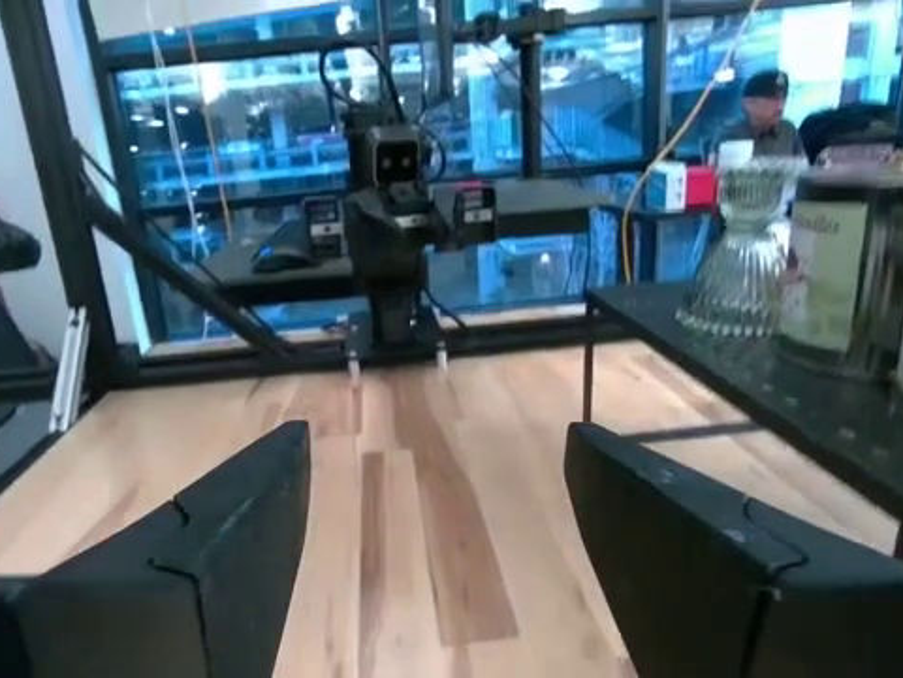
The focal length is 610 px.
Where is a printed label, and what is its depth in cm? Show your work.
Position in the image: (828, 223)
Endpoints: (811, 345), (831, 203)
Span in pixels = sqrt((831 - 811)^2 + (345 - 203)^2) = 143 px
Real span ≈ 6.7 cm
Distance from the camera = focal length * real span / span in pixels = 610 * 6.7 / 143 = 28.6 cm
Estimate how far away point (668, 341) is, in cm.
35.0
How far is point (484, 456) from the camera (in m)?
0.520
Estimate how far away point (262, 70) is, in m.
2.795
